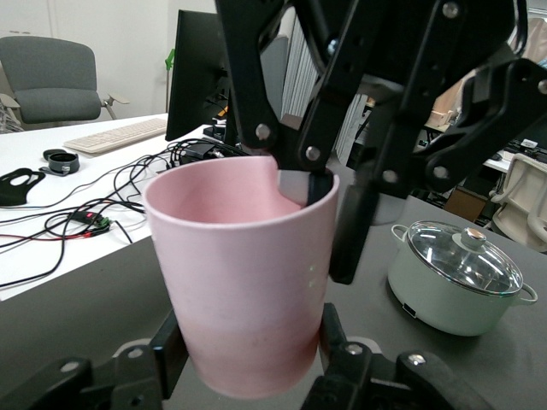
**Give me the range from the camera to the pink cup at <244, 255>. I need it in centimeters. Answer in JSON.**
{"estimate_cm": 8.8}

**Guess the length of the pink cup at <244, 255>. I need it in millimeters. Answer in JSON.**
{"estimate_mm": 95}

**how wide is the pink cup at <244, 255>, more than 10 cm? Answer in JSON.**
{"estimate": false}

